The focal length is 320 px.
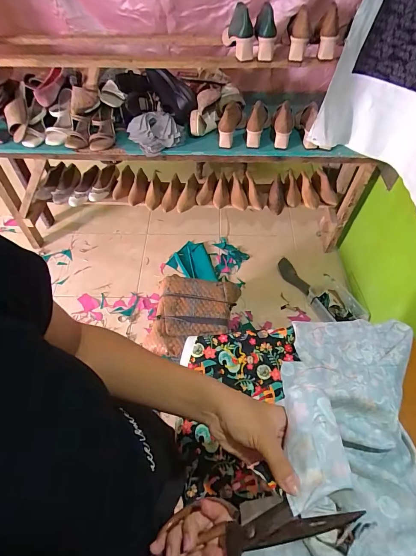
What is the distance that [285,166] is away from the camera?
1.962 m

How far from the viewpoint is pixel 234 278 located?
158.8cm

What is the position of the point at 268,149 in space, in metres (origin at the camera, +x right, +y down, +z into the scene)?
(0.225, -0.476, 1.158)

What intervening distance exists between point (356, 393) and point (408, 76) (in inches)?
40.79

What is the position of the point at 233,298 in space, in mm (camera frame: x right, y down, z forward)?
(98, 79, 1223)

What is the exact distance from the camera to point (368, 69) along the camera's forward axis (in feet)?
3.242

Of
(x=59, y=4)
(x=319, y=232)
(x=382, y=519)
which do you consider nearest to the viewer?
(x=382, y=519)

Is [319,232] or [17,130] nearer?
[17,130]

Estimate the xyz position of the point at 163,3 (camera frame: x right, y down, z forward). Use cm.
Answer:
(-15.8, -97.9, 111.0)

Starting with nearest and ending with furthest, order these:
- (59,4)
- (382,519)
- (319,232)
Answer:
(382,519) → (59,4) → (319,232)

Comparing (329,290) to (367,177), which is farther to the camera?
(329,290)

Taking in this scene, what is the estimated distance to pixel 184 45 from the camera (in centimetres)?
119.6

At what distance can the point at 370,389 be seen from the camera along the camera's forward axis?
0.510 metres

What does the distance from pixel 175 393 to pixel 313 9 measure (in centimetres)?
143.4

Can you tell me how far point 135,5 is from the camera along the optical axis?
118.7 cm

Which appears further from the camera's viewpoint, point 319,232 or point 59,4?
point 319,232

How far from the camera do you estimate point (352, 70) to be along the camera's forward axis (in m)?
0.984

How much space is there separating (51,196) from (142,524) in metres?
1.519

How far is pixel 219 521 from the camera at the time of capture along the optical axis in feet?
0.956

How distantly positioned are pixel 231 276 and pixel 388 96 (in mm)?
947

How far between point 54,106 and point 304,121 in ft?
3.175

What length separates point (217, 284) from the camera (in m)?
1.239

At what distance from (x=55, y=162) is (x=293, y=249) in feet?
4.422
